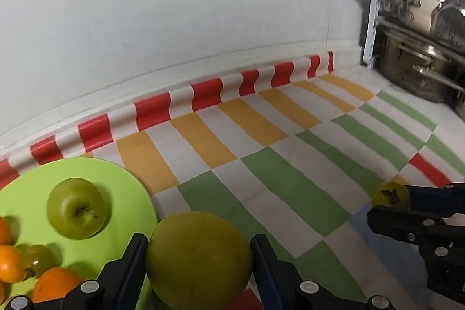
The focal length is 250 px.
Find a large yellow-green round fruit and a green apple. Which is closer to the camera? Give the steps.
Large yellow-green round fruit: pixel (199, 263), depth: about 9.0 cm
Green apple: pixel (77, 208), depth: about 16.8 cm
Depths: 9.0 < 16.8
Closer: large yellow-green round fruit
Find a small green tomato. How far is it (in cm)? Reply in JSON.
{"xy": [41, 258], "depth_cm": 15.5}
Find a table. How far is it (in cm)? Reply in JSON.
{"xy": [284, 160], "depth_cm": 24.2}
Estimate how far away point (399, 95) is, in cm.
35.0
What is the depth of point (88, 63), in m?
0.244
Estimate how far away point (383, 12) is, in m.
0.341
